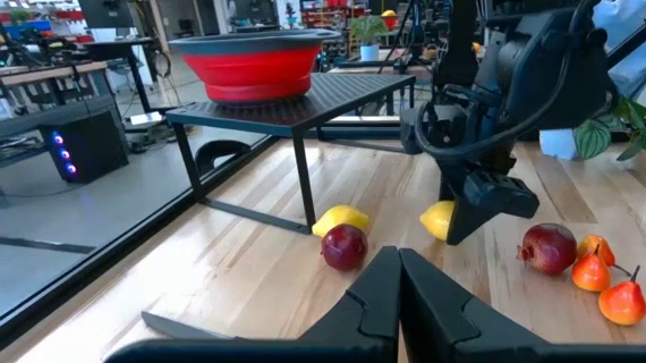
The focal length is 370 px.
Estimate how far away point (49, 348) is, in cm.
31.1
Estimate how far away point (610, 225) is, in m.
0.430
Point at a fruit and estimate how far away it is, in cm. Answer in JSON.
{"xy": [547, 248], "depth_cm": 34.6}
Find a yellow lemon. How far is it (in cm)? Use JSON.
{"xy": [436, 216], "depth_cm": 40.8}
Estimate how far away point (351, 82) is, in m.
0.594
